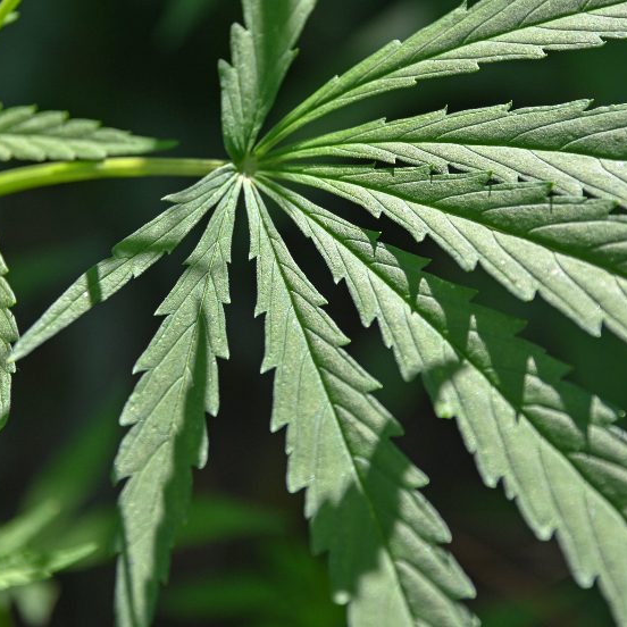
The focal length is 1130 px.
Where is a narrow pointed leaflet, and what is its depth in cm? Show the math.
Pixel: (131, 257)
Edge pixels: (10, 357), (233, 170)
Size in pixels = √((233 − 10)² + (357 − 170)²) = 291 px
Physical size ≈ 3.8 cm
Distance from the camera = focal length × physical size ÷ size in pixels = 1130 × 3.8 ÷ 291 = 14.8 cm
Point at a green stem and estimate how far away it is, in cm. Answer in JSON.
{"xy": [85, 174], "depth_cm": 16.9}
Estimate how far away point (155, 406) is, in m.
0.14
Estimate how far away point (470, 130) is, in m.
0.15
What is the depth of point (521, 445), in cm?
13.8
